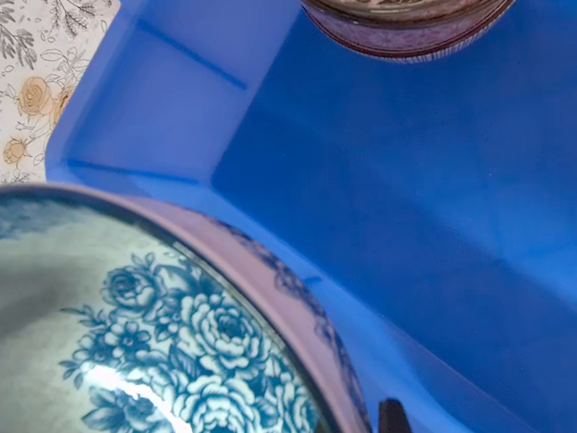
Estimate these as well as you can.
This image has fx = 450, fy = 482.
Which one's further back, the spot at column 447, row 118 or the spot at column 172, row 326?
the spot at column 447, row 118
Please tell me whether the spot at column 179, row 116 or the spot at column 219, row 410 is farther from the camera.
the spot at column 179, row 116
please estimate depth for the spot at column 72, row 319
13.3 cm
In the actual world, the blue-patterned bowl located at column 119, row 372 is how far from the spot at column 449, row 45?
15.6 cm
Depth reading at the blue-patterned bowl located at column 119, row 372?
14.0 cm
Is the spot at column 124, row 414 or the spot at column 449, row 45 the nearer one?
the spot at column 124, row 414
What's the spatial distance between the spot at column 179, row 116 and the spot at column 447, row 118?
13.8 cm
